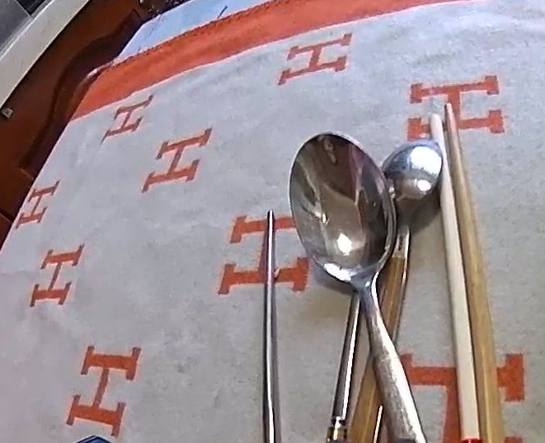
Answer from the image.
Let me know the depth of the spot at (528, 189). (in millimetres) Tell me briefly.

Its depth is about 182 millimetres.

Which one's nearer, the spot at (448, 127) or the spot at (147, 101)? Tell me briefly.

The spot at (448, 127).

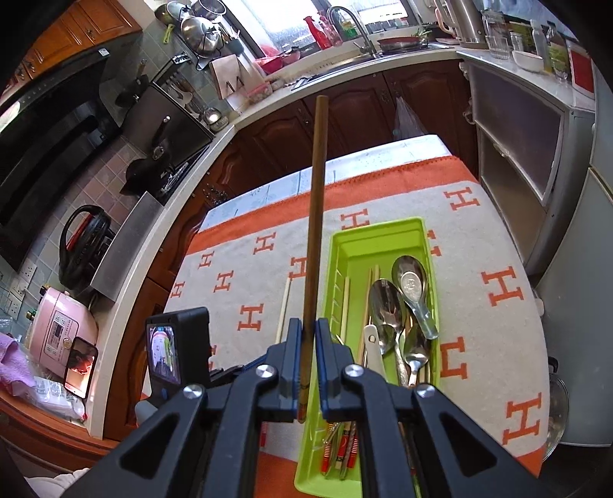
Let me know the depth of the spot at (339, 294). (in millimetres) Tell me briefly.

Its depth is about 279 millimetres.

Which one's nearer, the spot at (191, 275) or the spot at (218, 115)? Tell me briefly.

The spot at (191, 275).

